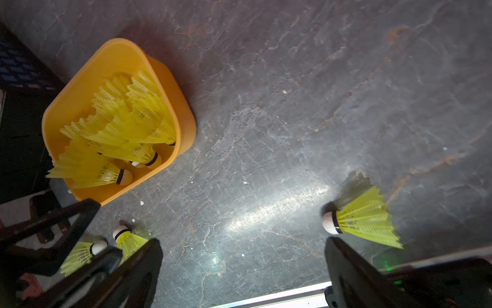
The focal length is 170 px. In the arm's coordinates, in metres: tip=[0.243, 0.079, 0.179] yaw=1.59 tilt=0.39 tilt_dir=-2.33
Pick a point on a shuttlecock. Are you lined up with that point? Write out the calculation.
Shuttlecock: pixel (362, 219)
Where the gripper would land: (276, 164)
Gap right in the image: about 0.105 m
Gap up in the image: about -0.042 m
Image right, in the arm's axes = (cos(yaw), sin(yaw)) = (cos(1.59), sin(1.59)) = (-0.019, 1.000)
Image up, in the arm's axes = (-sin(yaw), cos(yaw)) = (-1.000, -0.019)
Move = gap right * image right + gap up * image up = 0.105 * (-0.019, 1.000) + (-0.042) * (-1.000, -0.019) = (0.040, 0.106) m
Target = tip + move = (0.243, 0.079) + (0.040, 0.106) = (0.283, 0.185) m
Length of the move = sqrt(0.040^2 + 0.106^2) = 0.113 m
Lined up (within 0.02 m)? 0.113 >= 0.02, so no
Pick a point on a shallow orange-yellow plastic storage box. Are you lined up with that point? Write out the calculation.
Shallow orange-yellow plastic storage box: pixel (118, 58)
Where the gripper would land: (276, 164)
Gap right in the image: about -0.214 m
Gap up in the image: about 0.137 m
Image right, in the arm's axes = (cos(yaw), sin(yaw)) = (cos(1.59), sin(1.59)) = (-0.019, 1.000)
Image up, in the arm's axes = (-sin(yaw), cos(yaw)) = (-1.000, -0.019)
Move = gap right * image right + gap up * image up = -0.214 * (-0.019, 1.000) + 0.137 * (-1.000, -0.019) = (-0.133, -0.217) m
Target = tip + move = (0.243, 0.079) + (-0.133, -0.217) = (0.110, -0.138) m
Length of the move = sqrt((-0.133)^2 + (-0.217)^2) = 0.255 m
Lined up (within 0.02 m)? 0.255 >= 0.02, so no
